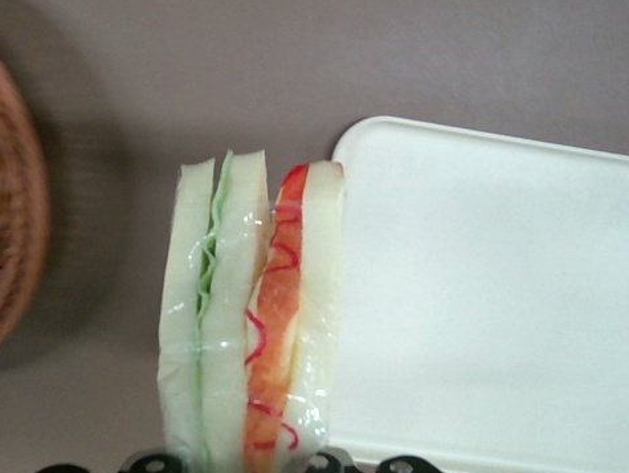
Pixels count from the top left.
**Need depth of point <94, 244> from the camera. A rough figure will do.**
370 mm

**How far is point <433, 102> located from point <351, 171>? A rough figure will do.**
72 mm

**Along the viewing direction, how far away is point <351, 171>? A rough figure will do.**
354 mm

